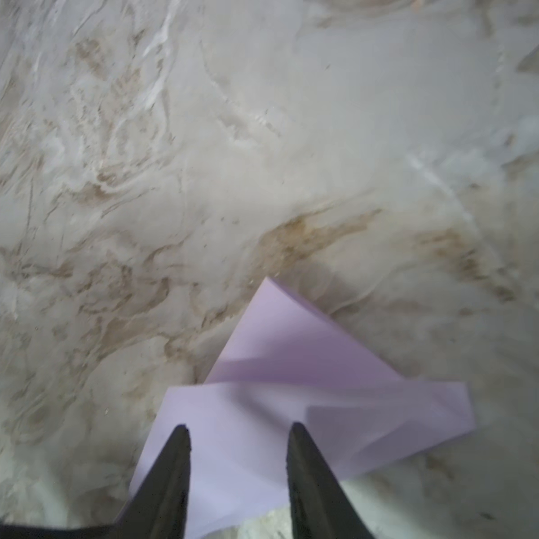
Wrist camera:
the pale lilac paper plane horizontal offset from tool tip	0.9 inches right
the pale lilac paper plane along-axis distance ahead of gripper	1.3 inches
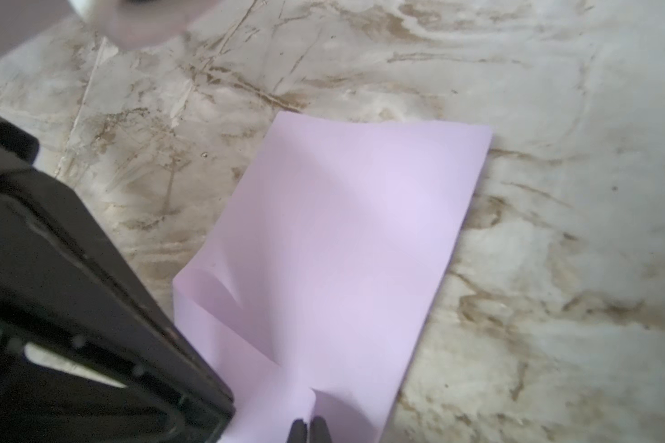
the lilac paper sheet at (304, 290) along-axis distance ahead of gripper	1.5 inches
